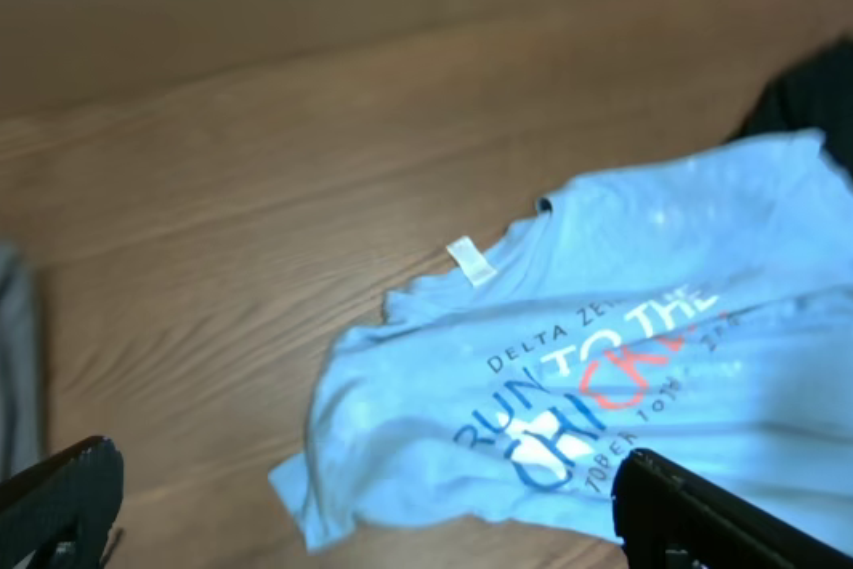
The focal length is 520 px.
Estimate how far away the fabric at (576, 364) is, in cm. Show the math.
Actual size ≈ 33.7 cm
Endpoints: (576, 178), (576, 529)
Size in the image = 529 - 178 = 351 px
Depth = focal length · actual size / size in the image = 520 · 33.7 / 351 = 49.9 cm
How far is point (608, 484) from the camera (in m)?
0.44
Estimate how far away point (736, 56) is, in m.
0.63
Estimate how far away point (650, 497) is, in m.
0.08
